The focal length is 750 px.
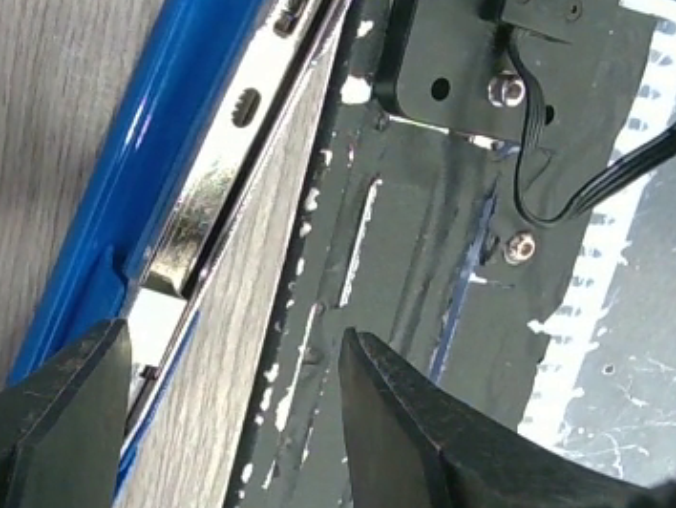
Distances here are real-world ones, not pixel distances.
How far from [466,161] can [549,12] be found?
0.05 metres

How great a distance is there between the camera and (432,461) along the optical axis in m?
0.08

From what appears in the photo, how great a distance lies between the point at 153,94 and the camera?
0.565 feet

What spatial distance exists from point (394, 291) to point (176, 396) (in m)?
0.07

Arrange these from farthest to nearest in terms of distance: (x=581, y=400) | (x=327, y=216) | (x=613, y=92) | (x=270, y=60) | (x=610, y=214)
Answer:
(x=581, y=400)
(x=610, y=214)
(x=613, y=92)
(x=327, y=216)
(x=270, y=60)

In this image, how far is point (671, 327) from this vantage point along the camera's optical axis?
0.30 meters

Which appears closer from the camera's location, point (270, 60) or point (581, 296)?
point (270, 60)

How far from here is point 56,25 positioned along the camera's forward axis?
0.16m

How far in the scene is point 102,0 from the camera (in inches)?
6.43

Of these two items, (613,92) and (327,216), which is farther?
(613,92)

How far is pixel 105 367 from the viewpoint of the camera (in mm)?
121

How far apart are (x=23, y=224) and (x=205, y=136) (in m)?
0.05

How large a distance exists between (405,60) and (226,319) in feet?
0.28

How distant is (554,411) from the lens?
286 mm

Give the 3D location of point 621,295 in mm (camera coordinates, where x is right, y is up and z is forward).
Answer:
(101, -15, 283)

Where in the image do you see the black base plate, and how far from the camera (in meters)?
[434,201], 0.229 meters

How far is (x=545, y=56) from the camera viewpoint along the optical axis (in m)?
0.22

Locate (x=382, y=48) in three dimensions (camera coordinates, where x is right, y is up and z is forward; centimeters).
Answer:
(1.2, 5.5, 20.4)
